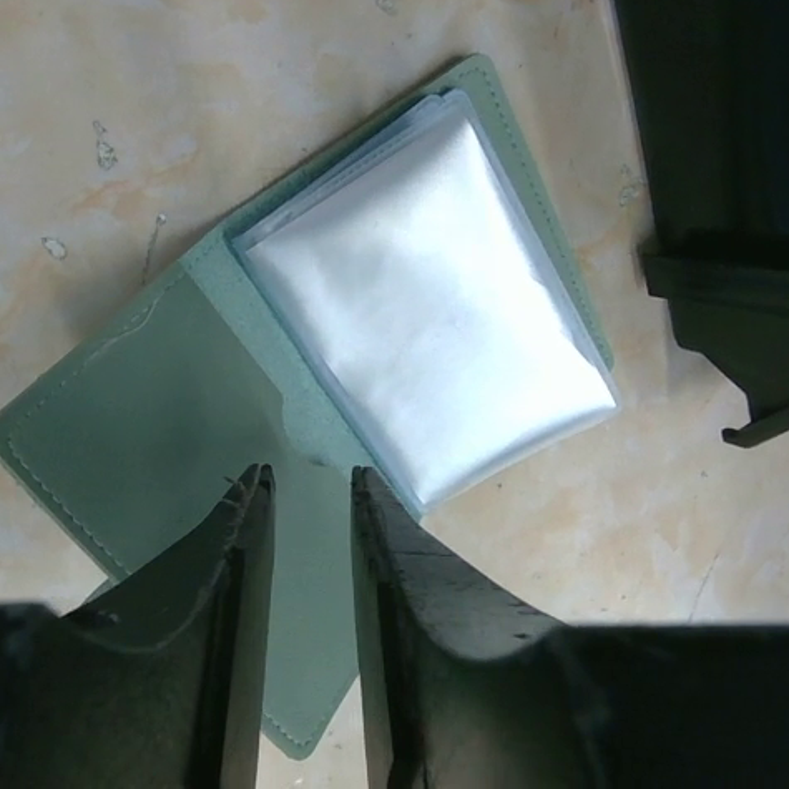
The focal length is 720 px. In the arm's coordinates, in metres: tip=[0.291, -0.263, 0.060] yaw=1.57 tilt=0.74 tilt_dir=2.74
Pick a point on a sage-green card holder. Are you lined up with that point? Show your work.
Sage-green card holder: pixel (178, 399)
Spot straight below the gripper: (277, 453)
Error right in the picture ~ -0.024 m
Error up in the picture ~ 0.016 m
Picture right, in the arm's axes = (cos(yaw), sin(yaw)) = (cos(1.57), sin(1.57)) = (0.001, 1.000)
Picture up, in the arm's axes = (-sin(yaw), cos(yaw)) = (-1.000, 0.001)
Move = error right * picture right + error up * picture up = -0.024 * (0.001, 1.000) + 0.016 * (-1.000, 0.001) = (-0.016, -0.024) m
Goal = tip + move = (0.291, -0.263) + (-0.016, -0.024) = (0.275, -0.287) m
Length of the move = sqrt((-0.016)**2 + (-0.024)**2) = 0.029 m
Lined up (within 0.02 m)? 0.029 >= 0.02, so no
